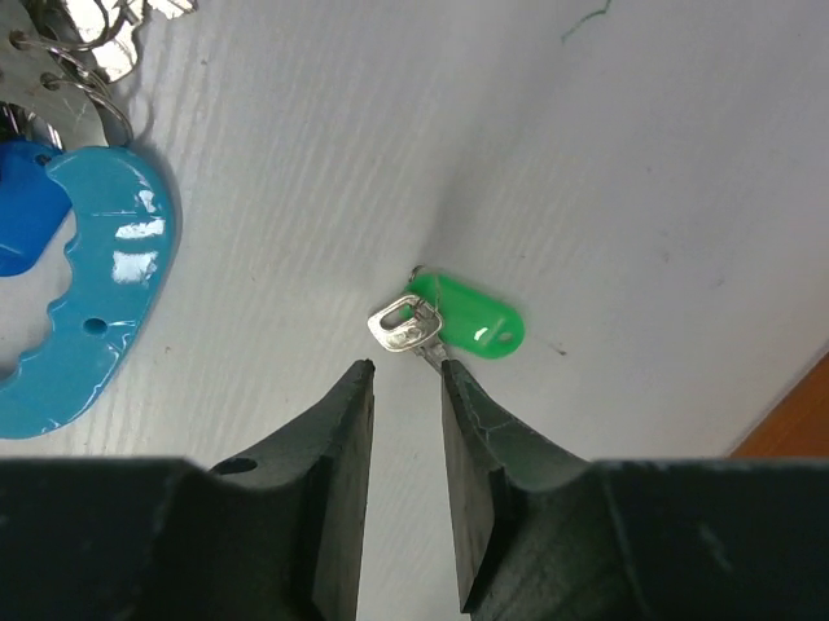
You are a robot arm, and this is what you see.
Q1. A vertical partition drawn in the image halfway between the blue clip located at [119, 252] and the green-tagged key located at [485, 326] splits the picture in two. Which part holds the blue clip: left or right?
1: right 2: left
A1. 2: left

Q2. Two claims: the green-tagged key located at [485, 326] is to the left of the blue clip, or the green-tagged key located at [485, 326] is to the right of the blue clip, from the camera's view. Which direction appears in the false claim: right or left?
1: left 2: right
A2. 1: left

